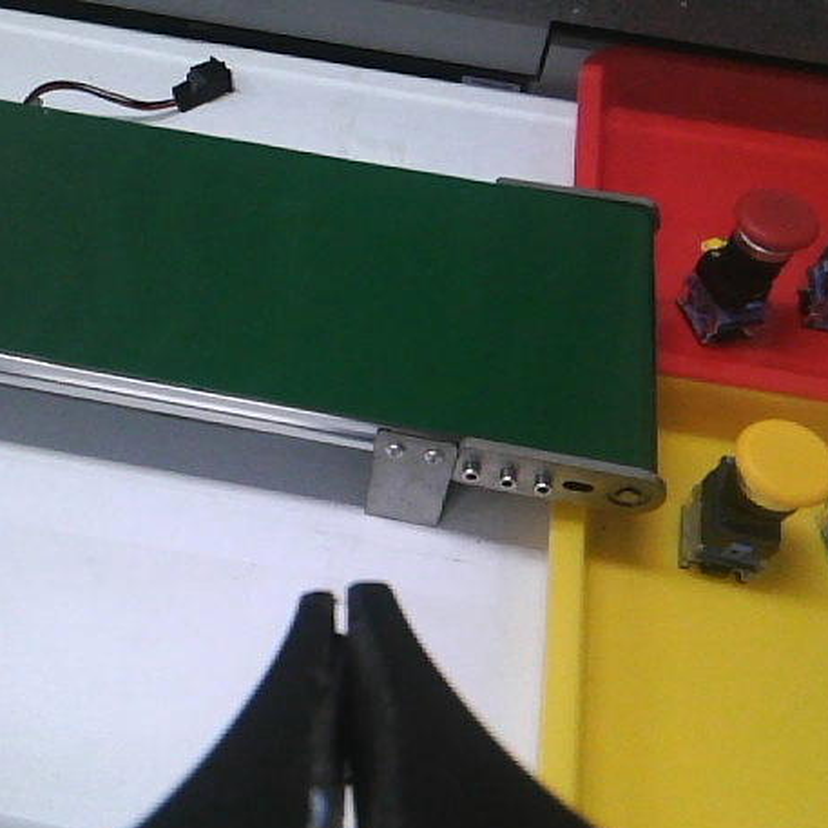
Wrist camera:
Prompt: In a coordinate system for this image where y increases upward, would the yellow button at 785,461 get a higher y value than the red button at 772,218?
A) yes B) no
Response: B

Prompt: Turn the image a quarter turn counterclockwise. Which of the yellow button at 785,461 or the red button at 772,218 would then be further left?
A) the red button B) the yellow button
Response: A

